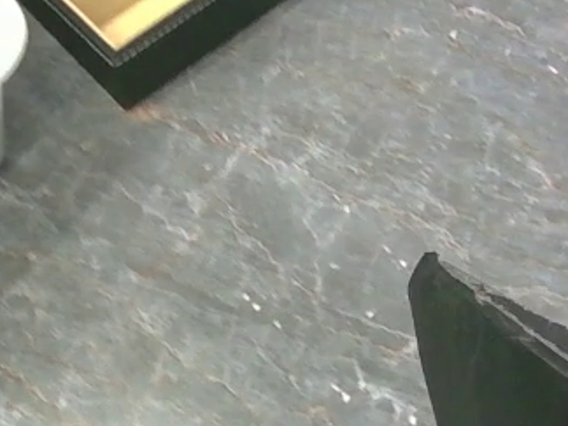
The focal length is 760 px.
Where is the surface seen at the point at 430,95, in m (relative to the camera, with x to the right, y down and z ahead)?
(0.082, -0.067, 0.440)

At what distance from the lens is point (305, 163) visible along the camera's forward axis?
419 millimetres

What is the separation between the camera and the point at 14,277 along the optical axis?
38.4 centimetres

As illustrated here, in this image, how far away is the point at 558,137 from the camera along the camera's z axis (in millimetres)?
429

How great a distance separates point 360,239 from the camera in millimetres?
399

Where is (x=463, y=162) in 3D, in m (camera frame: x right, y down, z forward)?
(0.096, -0.028, 0.421)

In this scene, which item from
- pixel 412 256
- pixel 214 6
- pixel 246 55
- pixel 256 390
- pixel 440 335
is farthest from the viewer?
pixel 246 55

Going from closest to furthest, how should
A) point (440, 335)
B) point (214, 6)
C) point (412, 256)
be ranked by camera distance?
point (440, 335) → point (412, 256) → point (214, 6)

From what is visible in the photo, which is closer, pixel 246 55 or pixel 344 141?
pixel 344 141

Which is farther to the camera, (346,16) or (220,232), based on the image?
(346,16)

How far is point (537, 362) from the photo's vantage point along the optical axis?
0.324ft

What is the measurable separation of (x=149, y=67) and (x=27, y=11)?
11.5 cm

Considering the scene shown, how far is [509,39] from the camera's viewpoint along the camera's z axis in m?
0.46

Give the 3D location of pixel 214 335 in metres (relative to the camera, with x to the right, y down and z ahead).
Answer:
(-0.035, 0.060, 0.373)

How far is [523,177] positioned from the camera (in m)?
0.42

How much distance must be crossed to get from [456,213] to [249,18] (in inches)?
6.64

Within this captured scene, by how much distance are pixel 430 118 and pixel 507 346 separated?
1.107 feet

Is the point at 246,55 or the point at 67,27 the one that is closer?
the point at 67,27

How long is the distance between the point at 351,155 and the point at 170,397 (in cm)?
16.2

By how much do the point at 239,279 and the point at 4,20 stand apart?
0.17 m

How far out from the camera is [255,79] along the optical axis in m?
0.45

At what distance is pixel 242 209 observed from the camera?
405 mm

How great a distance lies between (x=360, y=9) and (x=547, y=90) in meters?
0.12
